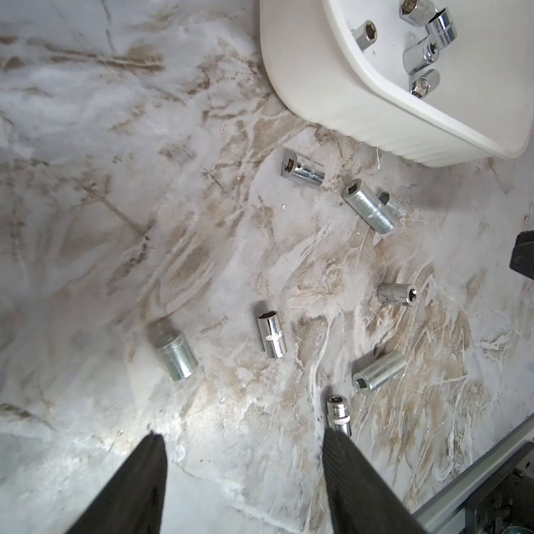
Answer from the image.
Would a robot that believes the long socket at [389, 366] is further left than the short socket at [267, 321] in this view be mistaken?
yes

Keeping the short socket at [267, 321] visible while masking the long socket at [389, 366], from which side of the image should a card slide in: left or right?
right

